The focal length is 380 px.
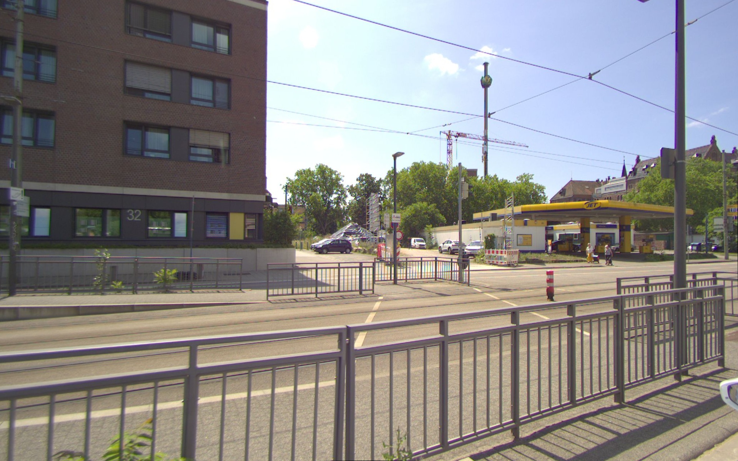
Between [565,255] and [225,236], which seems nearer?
[225,236]

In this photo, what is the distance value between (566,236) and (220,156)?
48.3 m

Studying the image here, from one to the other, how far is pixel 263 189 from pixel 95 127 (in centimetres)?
821

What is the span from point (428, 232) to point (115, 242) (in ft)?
162

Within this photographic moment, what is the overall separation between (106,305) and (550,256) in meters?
30.1

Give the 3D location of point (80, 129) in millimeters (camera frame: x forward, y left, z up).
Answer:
(17703, 13636, 4668)

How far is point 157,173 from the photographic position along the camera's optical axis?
1914 centimetres

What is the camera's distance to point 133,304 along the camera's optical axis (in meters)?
8.59

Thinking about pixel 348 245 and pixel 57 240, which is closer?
pixel 57 240

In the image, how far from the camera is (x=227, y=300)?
953cm

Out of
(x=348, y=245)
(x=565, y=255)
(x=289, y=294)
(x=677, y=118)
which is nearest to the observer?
(x=677, y=118)

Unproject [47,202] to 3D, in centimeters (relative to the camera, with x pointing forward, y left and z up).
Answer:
(1744, 1493, 135)

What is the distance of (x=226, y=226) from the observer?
68.1 feet

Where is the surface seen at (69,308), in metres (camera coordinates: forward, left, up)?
(8.09, 6.47, -1.54)

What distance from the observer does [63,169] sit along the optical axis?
1737 centimetres

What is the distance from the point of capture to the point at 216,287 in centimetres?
1125

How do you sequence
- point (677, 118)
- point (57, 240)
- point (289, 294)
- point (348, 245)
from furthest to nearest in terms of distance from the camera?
1. point (348, 245)
2. point (57, 240)
3. point (289, 294)
4. point (677, 118)

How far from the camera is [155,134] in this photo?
19595 mm

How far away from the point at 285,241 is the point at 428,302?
46.6 ft

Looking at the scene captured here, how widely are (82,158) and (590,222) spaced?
68.8 meters

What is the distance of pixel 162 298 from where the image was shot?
8.96 m

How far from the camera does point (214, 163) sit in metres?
20.3

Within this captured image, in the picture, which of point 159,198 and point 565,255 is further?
point 565,255
